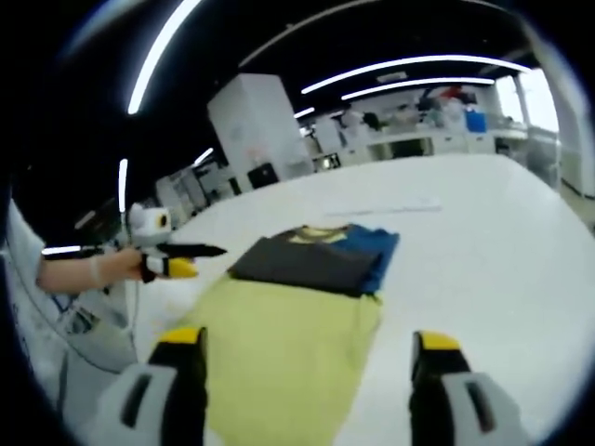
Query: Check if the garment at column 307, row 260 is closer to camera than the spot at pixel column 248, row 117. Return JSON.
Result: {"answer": true}
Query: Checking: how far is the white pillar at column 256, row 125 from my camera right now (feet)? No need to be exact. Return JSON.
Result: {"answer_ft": 8}
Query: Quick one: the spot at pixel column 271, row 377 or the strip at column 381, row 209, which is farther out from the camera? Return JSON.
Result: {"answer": "strip at column 381, row 209"}
